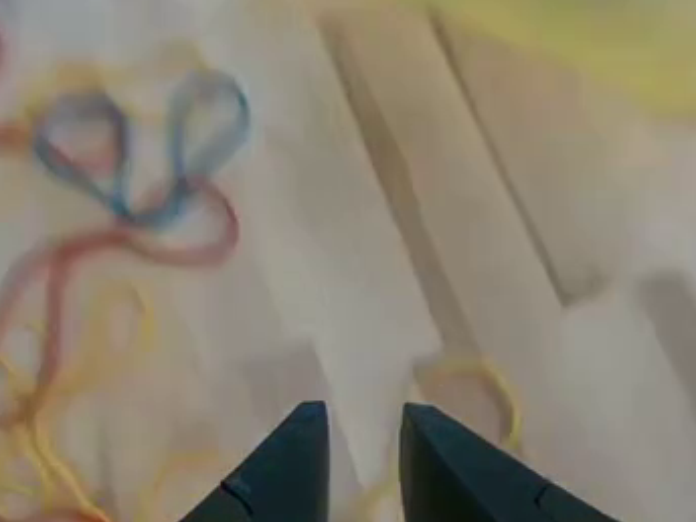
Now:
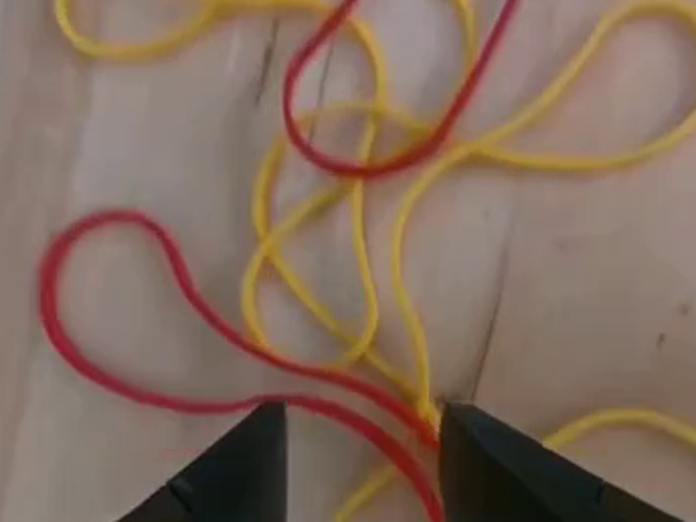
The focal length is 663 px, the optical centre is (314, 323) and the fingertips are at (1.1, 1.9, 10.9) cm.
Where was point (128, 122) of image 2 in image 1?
out of view
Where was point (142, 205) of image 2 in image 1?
out of view
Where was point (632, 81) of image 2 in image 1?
[117, 327]
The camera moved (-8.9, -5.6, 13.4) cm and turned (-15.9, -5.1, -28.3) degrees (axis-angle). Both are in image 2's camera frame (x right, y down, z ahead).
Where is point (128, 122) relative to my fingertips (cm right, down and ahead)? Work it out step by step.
Same point in image 1: out of view, so can't triangulate
Estimated depth ≈ 13.6 cm
Right of the camera = (x − centre x) × depth ÷ focal length = (128 − 314) × 13.6 ÷ 663 = -3.8 cm
Down from the camera = (y − centre y) × depth ÷ focal length = (122 − 323) × 13.6 ÷ 663 = -4.1 cm
From the fingertips = (right, down, depth) − fingertips = (-3.8, -4.1, 13.6) − (1.1, 1.9, 10.9) = (-4.9, -6.0, 2.7) cm
If I closed now, would that point be between the fingertips? no
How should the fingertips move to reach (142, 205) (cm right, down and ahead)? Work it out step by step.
Same point in image 1: out of view, so can't triangulate
Estimated depth ≈ 13.5 cm
Right of the camera = (x − centre x) × depth ÷ focal length = (142 − 314) × 13.5 ÷ 663 = -3.5 cm
Down from the camera = (y − centre y) × depth ÷ focal length = (205 − 323) × 13.5 ÷ 663 = -2.4 cm
From the fingertips = (right, down, depth) − fingertips = (-3.5, -2.4, 13.5) − (1.1, 1.9, 10.9) = (-4.6, -4.3, 2.6) cm
If I closed now, would that point be between the fingertips? no
